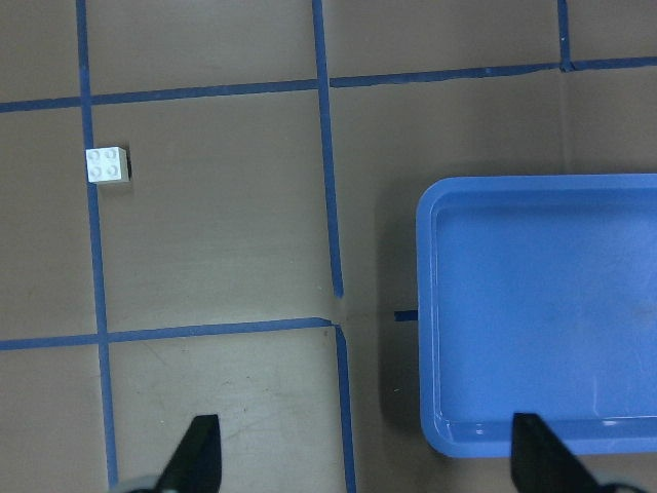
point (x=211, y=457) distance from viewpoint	136 mm.
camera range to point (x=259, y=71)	479 mm.
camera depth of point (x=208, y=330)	480 mm.
